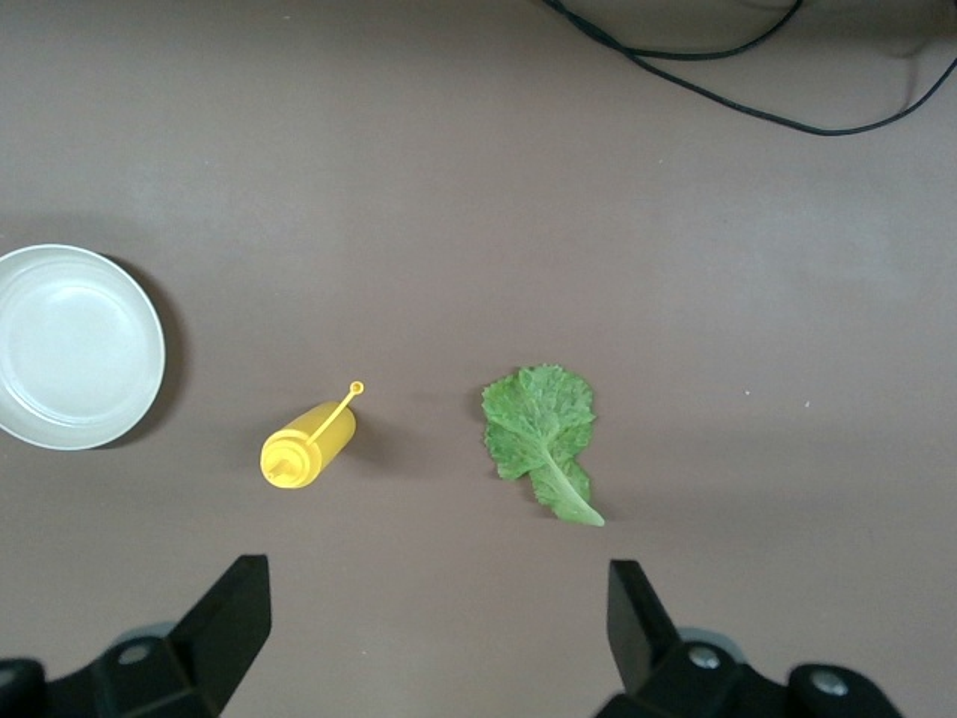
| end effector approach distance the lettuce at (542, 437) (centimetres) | 40 |
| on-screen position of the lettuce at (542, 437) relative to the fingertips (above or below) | above |
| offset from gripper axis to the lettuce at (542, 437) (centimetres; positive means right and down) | [7, 6] |
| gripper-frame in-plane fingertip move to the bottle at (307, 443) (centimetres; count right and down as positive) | [-12, 4] |
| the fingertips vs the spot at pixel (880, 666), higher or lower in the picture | higher |
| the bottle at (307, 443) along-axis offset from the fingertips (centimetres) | 28 |
